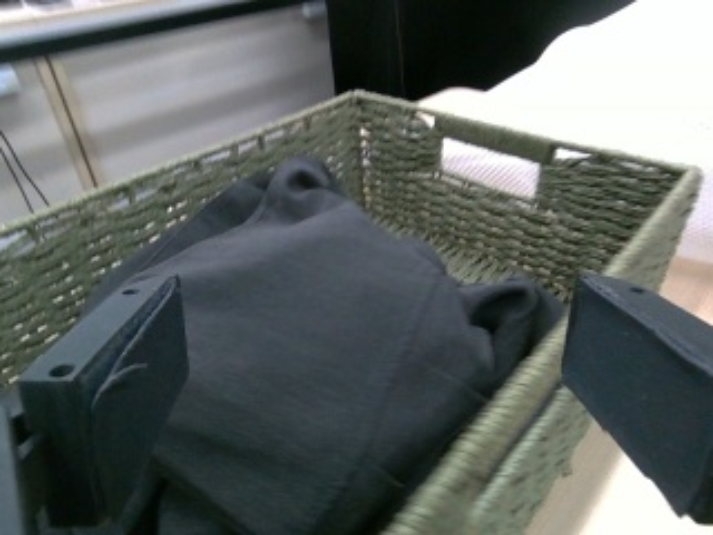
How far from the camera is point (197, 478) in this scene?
0.552 feet

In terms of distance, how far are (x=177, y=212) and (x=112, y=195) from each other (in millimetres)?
45

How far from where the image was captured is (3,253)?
25.4 cm

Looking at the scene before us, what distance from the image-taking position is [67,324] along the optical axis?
290 millimetres

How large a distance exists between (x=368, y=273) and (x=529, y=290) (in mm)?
81

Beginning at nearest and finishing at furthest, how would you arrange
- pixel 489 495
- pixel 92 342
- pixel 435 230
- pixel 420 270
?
pixel 92 342 < pixel 489 495 < pixel 420 270 < pixel 435 230

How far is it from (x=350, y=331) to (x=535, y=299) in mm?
100

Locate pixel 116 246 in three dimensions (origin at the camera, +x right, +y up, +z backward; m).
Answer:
(-0.152, 0.013, -0.298)

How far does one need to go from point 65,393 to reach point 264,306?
14.3 centimetres

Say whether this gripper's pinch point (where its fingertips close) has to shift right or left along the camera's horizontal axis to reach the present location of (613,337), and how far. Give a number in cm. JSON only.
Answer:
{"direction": "right", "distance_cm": 4.2}

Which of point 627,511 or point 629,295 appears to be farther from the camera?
point 627,511

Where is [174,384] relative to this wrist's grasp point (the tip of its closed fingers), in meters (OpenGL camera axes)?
(-0.038, -0.015, 0.023)

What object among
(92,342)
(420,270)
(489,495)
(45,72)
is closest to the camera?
(92,342)

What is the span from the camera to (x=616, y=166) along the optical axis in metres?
0.300

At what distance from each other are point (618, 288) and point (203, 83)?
1.660 meters

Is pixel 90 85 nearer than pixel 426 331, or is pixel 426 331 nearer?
pixel 426 331

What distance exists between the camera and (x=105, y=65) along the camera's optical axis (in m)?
1.299

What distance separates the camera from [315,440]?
178mm

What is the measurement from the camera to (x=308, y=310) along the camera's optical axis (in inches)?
8.16

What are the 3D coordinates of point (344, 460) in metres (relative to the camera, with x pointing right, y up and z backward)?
(-0.005, -0.070, -0.176)

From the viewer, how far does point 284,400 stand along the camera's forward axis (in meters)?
0.180

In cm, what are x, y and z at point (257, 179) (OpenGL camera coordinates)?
(-7.1, 6.2, -34.0)

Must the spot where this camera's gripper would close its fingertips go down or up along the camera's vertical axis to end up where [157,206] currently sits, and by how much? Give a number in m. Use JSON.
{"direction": "up", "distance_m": 0.048}

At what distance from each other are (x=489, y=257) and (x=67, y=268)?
295mm

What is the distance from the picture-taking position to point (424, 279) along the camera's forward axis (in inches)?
9.51

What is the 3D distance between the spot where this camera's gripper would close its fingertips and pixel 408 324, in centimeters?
10.5

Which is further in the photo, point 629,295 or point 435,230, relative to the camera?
point 435,230
